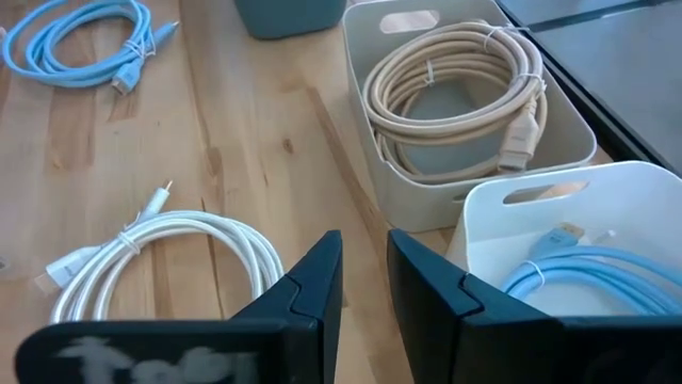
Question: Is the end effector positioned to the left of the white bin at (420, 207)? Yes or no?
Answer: yes

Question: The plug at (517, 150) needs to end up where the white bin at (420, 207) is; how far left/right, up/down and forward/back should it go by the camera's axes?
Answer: 5 centimetres left, 4 centimetres down, 3 centimetres forward

